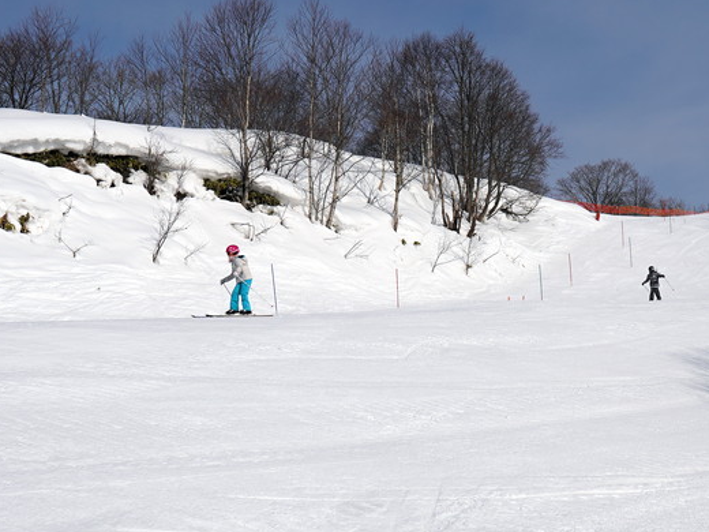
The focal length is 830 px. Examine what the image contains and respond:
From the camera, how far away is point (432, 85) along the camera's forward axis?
48.3 meters

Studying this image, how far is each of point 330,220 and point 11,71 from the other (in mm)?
28875

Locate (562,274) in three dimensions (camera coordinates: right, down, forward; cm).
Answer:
(995, 42, 3830)

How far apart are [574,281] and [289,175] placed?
14356mm

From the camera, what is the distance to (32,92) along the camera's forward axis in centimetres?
5664

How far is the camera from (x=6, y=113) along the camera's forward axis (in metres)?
38.7

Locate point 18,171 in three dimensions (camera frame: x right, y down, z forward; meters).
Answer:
(-11.82, -3.40, 32.44)

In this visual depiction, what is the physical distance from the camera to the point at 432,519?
6430 mm

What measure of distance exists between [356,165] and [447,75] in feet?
27.8

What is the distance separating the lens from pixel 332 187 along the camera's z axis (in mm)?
40426

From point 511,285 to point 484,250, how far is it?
5545 millimetres

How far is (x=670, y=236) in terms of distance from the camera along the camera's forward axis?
43.1 m

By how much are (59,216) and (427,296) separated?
13.5 meters

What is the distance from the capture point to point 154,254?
29.9m

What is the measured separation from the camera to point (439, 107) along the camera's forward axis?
47.9 m

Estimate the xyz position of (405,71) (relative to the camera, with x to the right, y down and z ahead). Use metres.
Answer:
(3.24, -11.36, 48.97)

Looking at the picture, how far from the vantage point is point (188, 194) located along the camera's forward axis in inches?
1409
